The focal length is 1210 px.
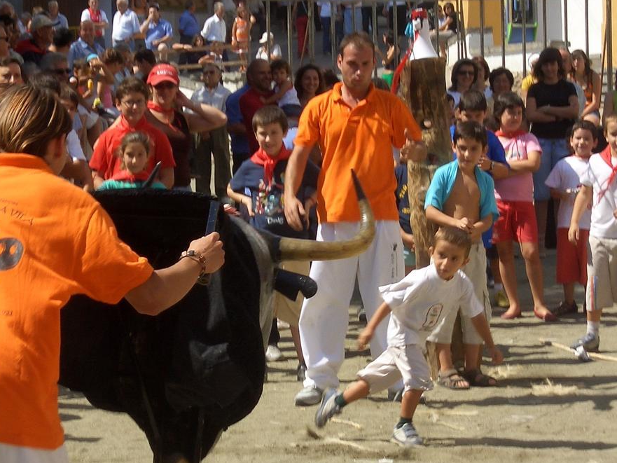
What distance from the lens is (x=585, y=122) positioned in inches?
415

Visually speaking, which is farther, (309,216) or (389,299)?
(309,216)

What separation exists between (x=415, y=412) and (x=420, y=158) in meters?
1.55

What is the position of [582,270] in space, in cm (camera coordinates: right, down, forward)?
(238, 33, 1062)

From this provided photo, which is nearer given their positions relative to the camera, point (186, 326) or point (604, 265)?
point (186, 326)

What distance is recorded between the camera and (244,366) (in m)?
4.10

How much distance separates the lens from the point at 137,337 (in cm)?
423

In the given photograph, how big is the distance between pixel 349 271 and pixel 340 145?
0.76 meters

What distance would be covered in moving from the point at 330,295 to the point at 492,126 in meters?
4.56

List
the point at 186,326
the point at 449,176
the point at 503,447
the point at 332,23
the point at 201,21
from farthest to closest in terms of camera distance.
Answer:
1. the point at 201,21
2. the point at 332,23
3. the point at 449,176
4. the point at 503,447
5. the point at 186,326

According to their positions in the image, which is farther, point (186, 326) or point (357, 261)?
point (357, 261)

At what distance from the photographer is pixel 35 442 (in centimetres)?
328

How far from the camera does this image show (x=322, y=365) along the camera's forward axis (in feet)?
23.8

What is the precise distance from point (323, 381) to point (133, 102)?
7.91 ft

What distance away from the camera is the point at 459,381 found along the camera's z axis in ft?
26.5

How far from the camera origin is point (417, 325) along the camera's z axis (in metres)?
6.76

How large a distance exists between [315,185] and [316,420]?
85.9 inches

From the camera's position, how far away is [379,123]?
730 cm

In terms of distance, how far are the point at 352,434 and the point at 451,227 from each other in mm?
1340

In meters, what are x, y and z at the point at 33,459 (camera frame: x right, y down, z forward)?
(-0.75, 0.62, 3.29)

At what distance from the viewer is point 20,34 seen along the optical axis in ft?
45.5

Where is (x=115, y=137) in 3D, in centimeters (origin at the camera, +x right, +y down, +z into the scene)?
(-130, -63, 811)

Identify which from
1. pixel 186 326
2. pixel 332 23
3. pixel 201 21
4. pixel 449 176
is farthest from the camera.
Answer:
pixel 201 21
